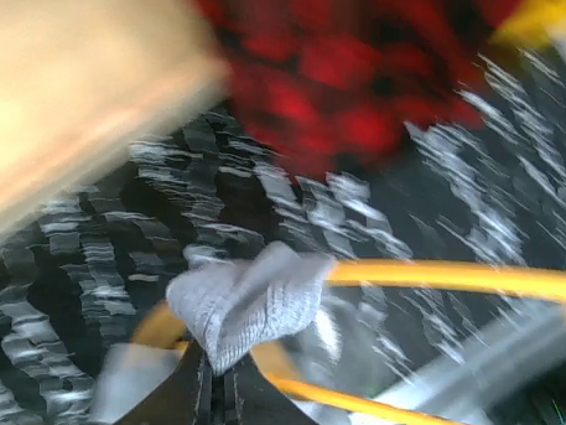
The left-right offset of the plaid shirt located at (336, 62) with respect to the end effector is 10.6 centimeters to the right.
The remaining forward travel before the fingers are even with the plaid shirt is 39.8 centimeters.
